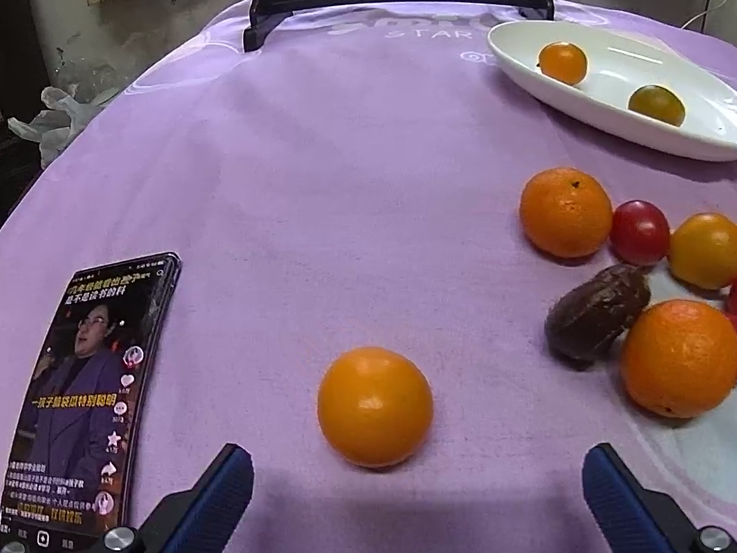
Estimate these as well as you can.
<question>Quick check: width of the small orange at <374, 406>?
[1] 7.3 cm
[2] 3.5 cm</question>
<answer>[2]</answer>
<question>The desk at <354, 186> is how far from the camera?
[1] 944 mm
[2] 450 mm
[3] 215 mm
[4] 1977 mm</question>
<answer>[3]</answer>
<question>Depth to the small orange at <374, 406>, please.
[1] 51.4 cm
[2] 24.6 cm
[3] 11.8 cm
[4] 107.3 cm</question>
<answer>[3]</answer>
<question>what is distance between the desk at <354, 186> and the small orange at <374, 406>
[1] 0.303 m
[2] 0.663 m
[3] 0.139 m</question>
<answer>[3]</answer>
